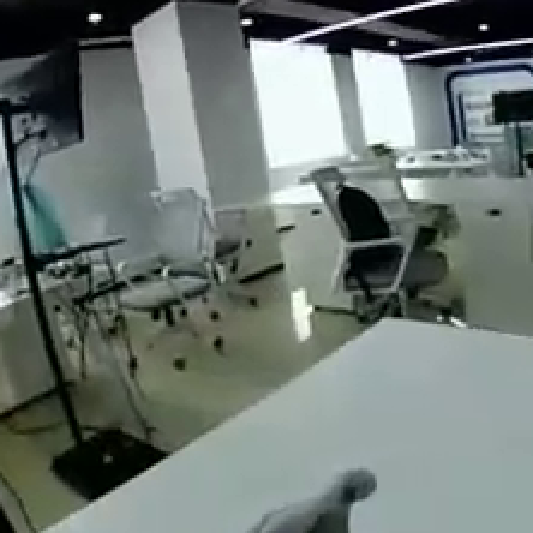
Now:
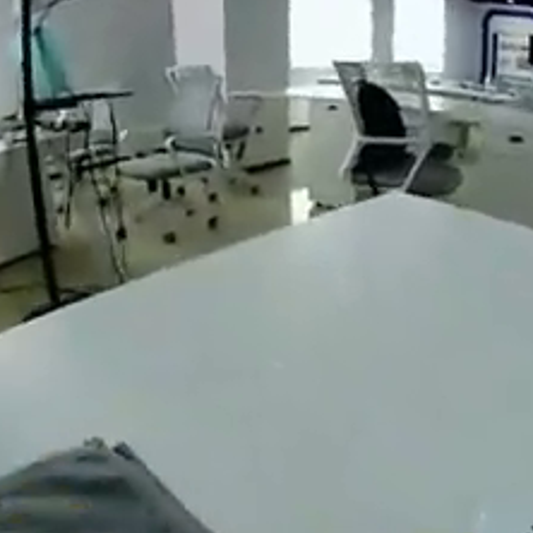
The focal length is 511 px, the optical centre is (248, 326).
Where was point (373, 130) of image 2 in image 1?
[358, 235]
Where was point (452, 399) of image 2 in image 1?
out of view
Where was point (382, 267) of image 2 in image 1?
[380, 411]
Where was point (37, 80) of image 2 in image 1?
[33, 235]
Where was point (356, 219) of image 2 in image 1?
[354, 356]
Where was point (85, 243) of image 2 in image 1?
[99, 377]
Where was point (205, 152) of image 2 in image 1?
[200, 274]
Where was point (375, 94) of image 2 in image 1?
[355, 196]
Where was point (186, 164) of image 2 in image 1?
[184, 290]
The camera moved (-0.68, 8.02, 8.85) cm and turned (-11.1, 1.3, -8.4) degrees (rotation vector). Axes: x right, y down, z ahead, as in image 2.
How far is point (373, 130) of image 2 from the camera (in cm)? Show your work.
Same point in image 1: (358, 235)
Lens distortion: too large to triangulate
Estimated depth ≈ 213.8 cm
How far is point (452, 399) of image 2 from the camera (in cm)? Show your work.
Same point in image 1: out of view, so can't triangulate
Estimated depth ≈ 37.7 cm
